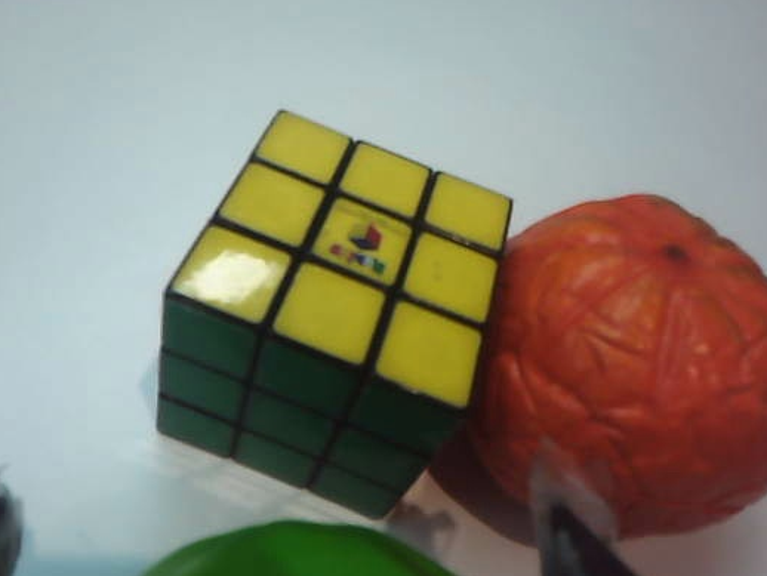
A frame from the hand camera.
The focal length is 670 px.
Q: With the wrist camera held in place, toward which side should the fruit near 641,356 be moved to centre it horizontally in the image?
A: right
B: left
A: B: left
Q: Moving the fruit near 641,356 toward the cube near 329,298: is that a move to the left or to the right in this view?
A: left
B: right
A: A: left
